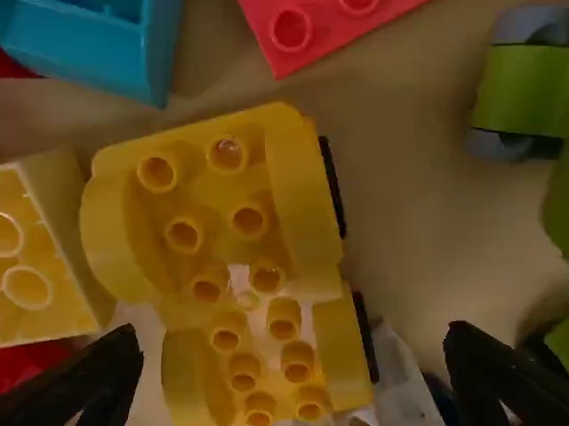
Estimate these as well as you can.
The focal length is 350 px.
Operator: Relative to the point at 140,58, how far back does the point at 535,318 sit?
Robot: 47 millimeters.
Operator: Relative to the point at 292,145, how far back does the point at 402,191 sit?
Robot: 29 millimeters.
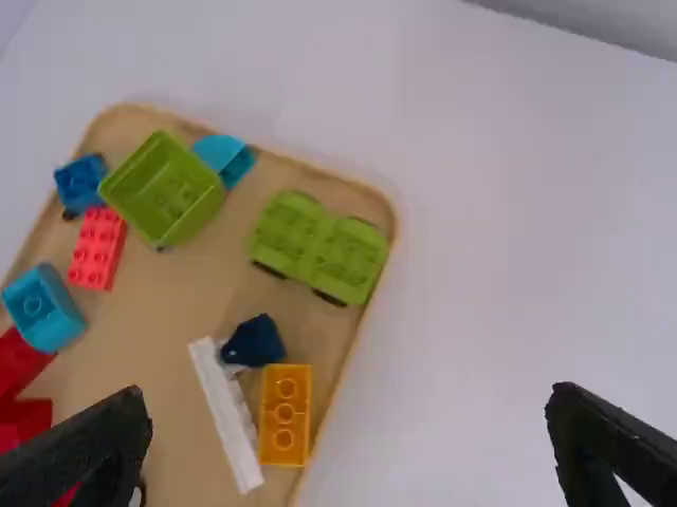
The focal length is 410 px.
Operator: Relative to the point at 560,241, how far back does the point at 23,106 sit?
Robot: 51 millimeters.
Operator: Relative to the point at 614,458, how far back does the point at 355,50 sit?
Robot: 282 millimeters.
